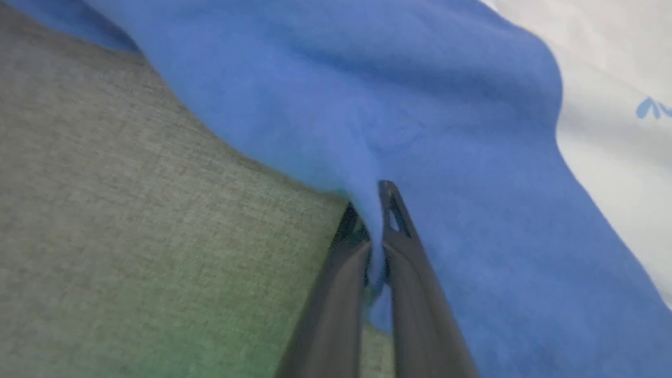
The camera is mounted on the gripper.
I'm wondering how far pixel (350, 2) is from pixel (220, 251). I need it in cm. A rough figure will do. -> 9 cm.
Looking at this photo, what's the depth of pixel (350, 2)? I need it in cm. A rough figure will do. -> 10 cm.
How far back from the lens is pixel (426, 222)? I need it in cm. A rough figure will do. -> 10 cm.
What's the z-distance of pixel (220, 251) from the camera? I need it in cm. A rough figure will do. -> 9 cm.
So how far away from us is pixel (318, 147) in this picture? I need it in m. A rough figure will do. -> 0.09 m.
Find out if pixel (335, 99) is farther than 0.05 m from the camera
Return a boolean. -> True
